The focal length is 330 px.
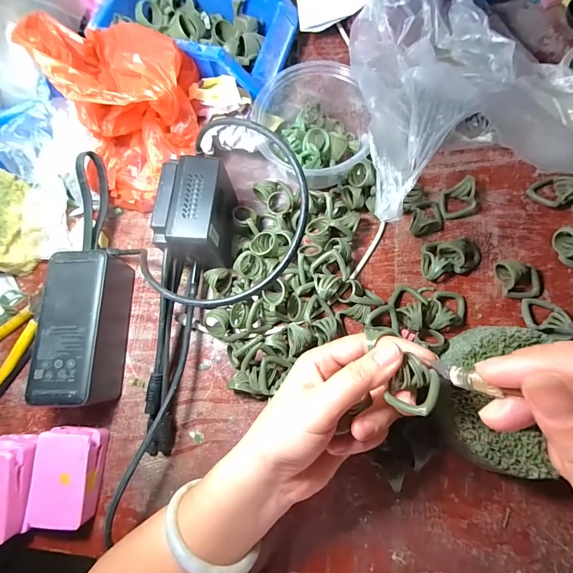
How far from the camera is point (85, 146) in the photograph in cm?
33.8

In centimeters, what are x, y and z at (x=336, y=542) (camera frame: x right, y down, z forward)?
(3.9, 20.1, 26.2)

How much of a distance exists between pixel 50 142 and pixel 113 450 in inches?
11.58

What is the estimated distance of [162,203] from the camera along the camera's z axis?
267 mm

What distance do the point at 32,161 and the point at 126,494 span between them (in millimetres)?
320

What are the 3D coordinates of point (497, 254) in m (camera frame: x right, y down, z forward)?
(0.193, -0.030, 0.305)

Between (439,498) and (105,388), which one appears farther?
(105,388)

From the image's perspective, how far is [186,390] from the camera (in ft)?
0.997

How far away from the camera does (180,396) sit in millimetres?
302

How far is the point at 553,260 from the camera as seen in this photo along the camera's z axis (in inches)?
11.90

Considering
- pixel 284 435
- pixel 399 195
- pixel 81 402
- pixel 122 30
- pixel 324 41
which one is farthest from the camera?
pixel 324 41

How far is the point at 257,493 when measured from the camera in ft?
0.692

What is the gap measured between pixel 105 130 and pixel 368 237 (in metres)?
0.263

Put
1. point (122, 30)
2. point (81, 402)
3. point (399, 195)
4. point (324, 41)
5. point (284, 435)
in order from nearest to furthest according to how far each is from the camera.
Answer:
point (284, 435) → point (399, 195) → point (81, 402) → point (122, 30) → point (324, 41)

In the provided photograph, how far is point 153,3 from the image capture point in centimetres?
35.4

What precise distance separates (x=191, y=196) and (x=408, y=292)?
0.207 m

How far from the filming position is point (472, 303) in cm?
29.9

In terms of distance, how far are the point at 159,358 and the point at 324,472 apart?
0.157m

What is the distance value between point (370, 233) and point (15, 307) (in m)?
0.353

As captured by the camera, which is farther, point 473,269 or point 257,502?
point 473,269

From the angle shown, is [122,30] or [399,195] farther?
[122,30]

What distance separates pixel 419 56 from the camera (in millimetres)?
305

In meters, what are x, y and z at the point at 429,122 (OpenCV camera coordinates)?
(0.098, -0.112, 0.229)
